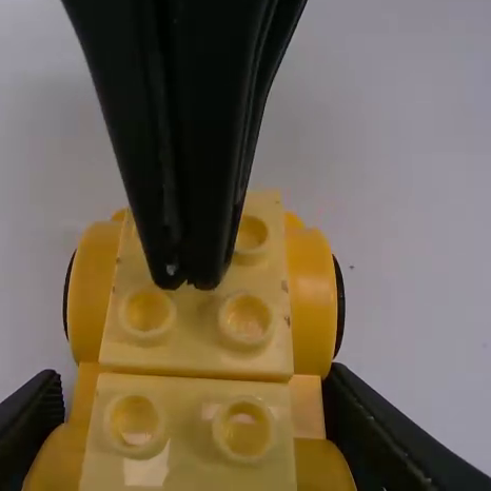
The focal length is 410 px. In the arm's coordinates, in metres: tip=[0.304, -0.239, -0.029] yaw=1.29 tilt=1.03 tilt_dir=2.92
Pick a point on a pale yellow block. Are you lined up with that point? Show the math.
Pale yellow block: at (169, 433)
Going straight down, the gripper lands at: (190, 391)
Error right in the picture ~ -0.001 m
Error up in the picture ~ -0.013 m
Picture right, in the arm's axes = (cos(yaw), sin(yaw)) = (cos(1.29), sin(1.29)) = (0.277, 0.961)
Picture up, in the arm's axes = (-sin(yaw), cos(yaw)) = (-0.961, 0.277)
Move = error right * picture right + error up * picture up = -0.001 * (0.277, 0.961) + (-0.013) * (-0.961, 0.277) = (0.012, -0.005) m
Goal = tip + move = (0.304, -0.239) + (0.012, -0.005) = (0.316, -0.244) m
Distance to move = sqrt(0.012**2 + (-0.005)**2) = 0.013 m
Lined up (within 0.02 m)? 0.013 < 0.02, so yes
